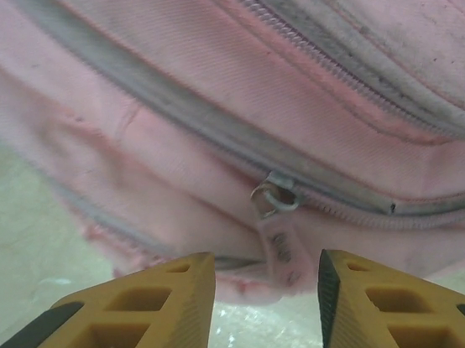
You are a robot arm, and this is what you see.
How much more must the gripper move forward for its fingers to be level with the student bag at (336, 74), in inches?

0.9in.

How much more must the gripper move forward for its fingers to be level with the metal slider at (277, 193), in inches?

0.4in.

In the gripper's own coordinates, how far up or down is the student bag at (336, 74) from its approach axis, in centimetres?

4.9cm up.

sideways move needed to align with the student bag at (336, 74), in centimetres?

1.9cm to the right.

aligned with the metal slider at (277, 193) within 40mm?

Yes.

